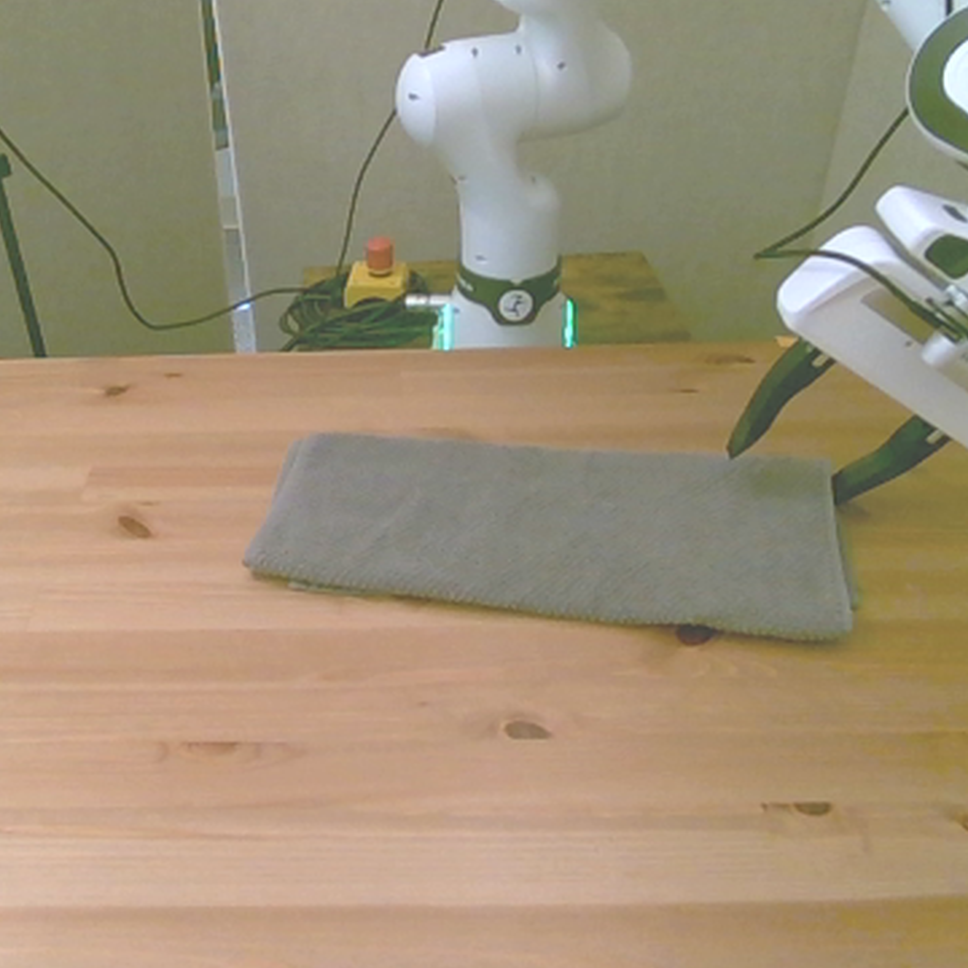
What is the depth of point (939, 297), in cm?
64.2
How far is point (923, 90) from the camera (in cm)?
63.8
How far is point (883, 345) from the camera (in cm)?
67.5
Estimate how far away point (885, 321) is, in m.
0.666
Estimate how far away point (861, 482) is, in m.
0.745
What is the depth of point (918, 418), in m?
0.723
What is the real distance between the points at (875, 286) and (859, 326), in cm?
2.7
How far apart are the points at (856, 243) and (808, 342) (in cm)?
7.2
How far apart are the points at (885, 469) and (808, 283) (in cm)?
16.4
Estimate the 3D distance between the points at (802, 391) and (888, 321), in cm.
6.9
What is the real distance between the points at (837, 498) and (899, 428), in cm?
6.3
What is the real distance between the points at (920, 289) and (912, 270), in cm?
1.7
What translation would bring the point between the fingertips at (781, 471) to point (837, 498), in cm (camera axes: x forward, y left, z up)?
-0.4, -3.9, -1.9
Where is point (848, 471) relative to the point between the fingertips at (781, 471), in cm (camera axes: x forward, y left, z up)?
-0.1, -4.8, 0.0
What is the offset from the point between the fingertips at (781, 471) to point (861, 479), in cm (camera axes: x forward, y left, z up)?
-1.4, -5.1, -0.5
